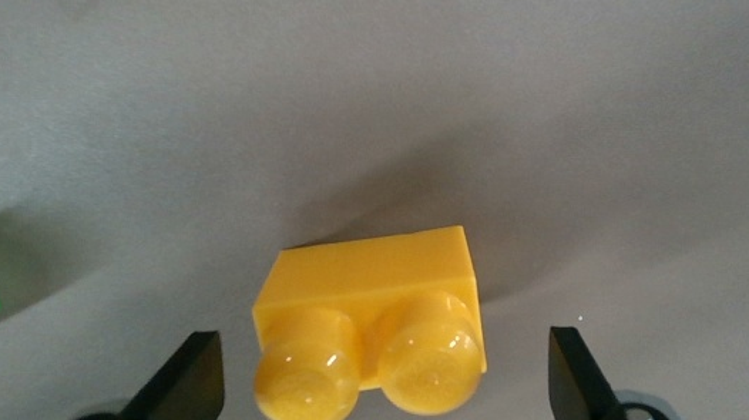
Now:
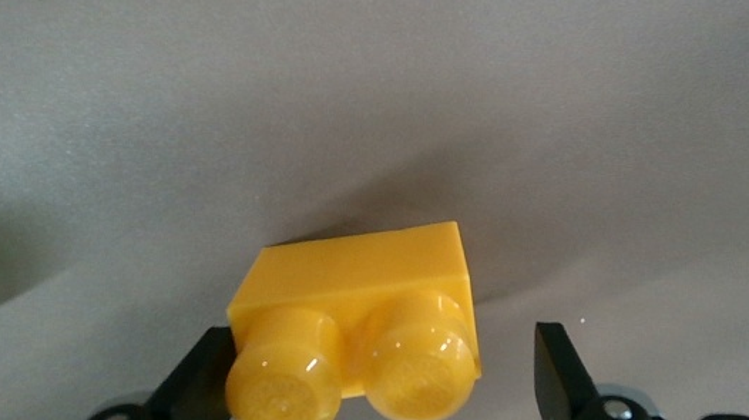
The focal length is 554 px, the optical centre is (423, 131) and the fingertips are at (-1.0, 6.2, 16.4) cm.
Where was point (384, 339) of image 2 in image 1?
[398, 336]
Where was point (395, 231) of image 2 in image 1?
[404, 235]
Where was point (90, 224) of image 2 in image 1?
[119, 228]
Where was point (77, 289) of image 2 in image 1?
[107, 289]
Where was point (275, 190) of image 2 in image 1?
[291, 195]
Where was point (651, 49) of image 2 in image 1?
[650, 42]
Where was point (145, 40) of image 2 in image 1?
[172, 57]
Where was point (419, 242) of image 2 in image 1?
[427, 246]
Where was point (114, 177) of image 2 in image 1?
[142, 184]
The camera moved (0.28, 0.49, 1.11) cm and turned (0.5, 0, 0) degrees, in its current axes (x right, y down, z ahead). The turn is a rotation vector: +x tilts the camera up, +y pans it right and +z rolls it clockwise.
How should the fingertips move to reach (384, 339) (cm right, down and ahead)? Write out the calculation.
Match in image 1: (398, 336)
Lens distortion: small
Without the rotation = (398, 336) rotated by (-0.5, 0, 0) degrees = (398, 342)
Disparity in x = 398 - 384 = 14 px
Pixels from centre = 398 - 423 = -25 px
Depth = (focal length * move right - pixels from centre * move ahead) / disparity = (554 * 0.28 - (-25) * 1.11) / 14 = (155.12 - (-27.75)) / 14 = 182.87 / 14 = 13.1 cm
Right of the camera = (x - centre x) * depth / focal length = (384 - 423) * 13.1 / 554 = -0.9 cm
Down from the camera = (y - centre y) * depth / focal length = (339 - 131) * 13.1 / 554 = 4.9 cm
Offset = (right, down, depth) - fingertips = (-0.9, 4.9, 13.1) - (-1.0, 6.2, 16.4) = (0.1, -1.3, -3.3) cm
Between the fingers? maybe
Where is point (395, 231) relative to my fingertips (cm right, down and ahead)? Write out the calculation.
Match in image 1: (404, 235)
Lens distortion: small
Without the rotation = (404, 235) rotated by (-0.5, 0, 0) degrees = (404, 240)
Disparity in x = 404 - 395 = 9 px, too small to triangulate
Depth ≈ 16.9 cm
Right of the camera = (x - centre x) * depth / focal length = (395 - 423) * 16.9 / 554 = -0.9 cm
Down from the camera = (y - centre y) * depth / focal length = (231 - 131) * 16.9 / 554 = 3.1 cm
Offset = (right, down, depth) - fingertips = (-0.9, 3.1, 16.9) - (-1.0, 6.2, 16.4) = (0.1, -3.1, 0.5) cm
Between the fingers? no
